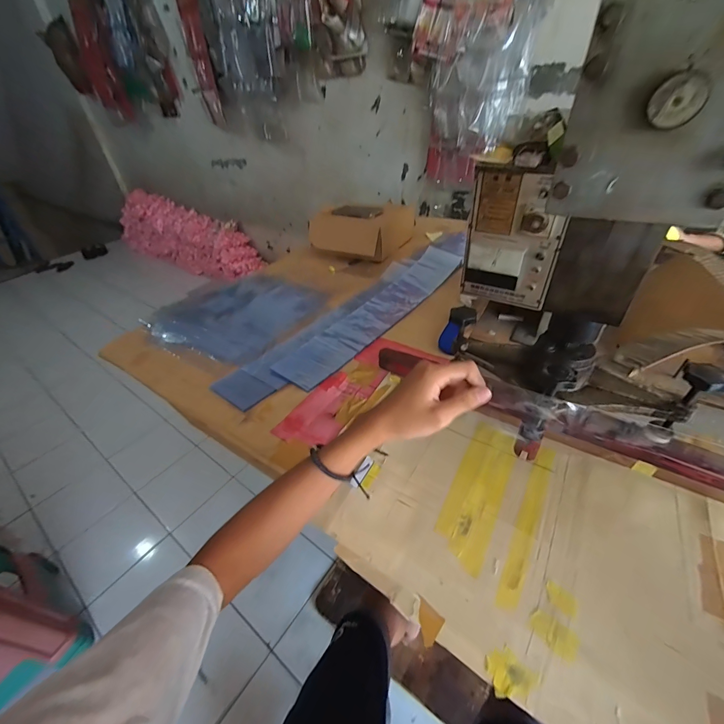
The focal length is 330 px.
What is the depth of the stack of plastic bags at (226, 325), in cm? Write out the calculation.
Edge pixels: (147, 326), (325, 296)
Physical size ≈ 44.4 cm
Apparent size = √((325 − 147)² + (326 − 296)²) = 181 px
Depth = focal length × physical size / apparent size = 330 × 44.4 / 181 = 81.0 cm
